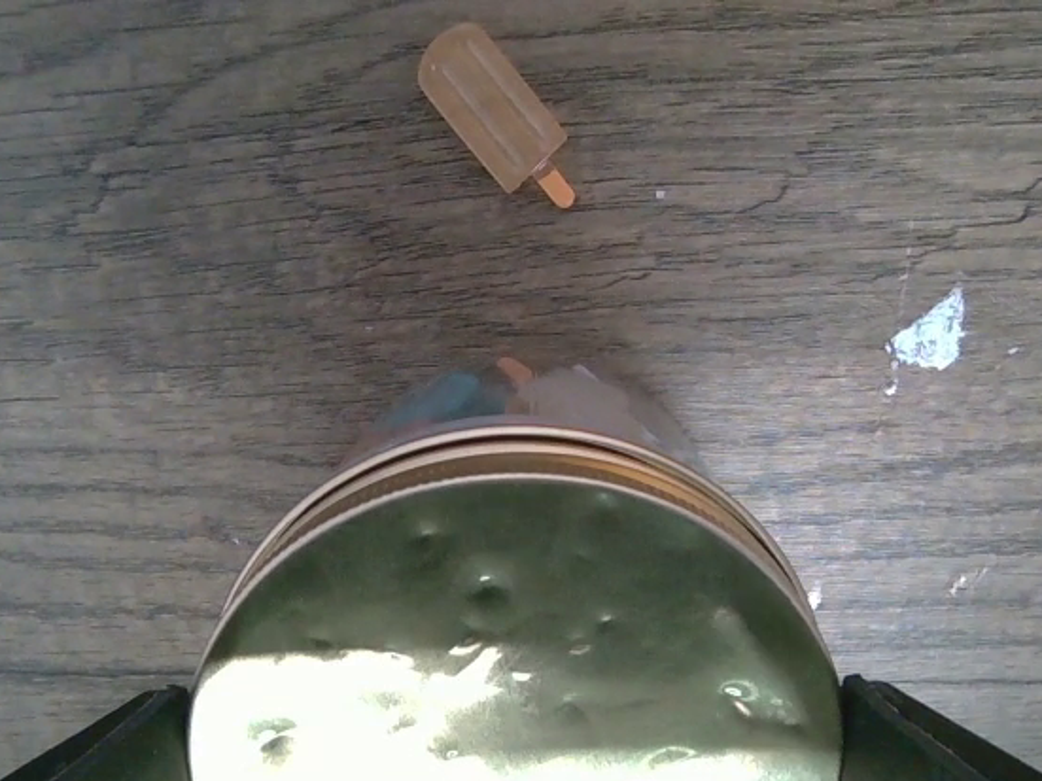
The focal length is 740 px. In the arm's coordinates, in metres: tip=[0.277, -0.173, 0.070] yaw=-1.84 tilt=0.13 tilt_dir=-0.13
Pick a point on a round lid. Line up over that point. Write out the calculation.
Round lid: pixel (519, 685)
Going straight down, the gripper lands at: (517, 730)
Gap right in the picture ~ 0.000 m
Gap up in the picture ~ 0.011 m
Picture right, in the arm's axes = (cos(yaw), sin(yaw)) = (cos(-1.84), sin(-1.84)) = (-0.266, -0.964)
Picture up, in the arm's axes = (-sin(yaw), cos(yaw)) = (0.964, -0.266)
Move = gap right * picture right + gap up * picture up = 0.000 * (-0.266, -0.964) + 0.011 * (0.964, -0.266) = (0.011, -0.003) m
Target = tip + move = (0.277, -0.173) + (0.011, -0.003) = (0.288, -0.176) m
Length of the move = sqrt(0.011**2 + (-0.003)**2) = 0.011 m
Lined up before the move (within 0.02 m)? 0.011 < 0.02, so yes
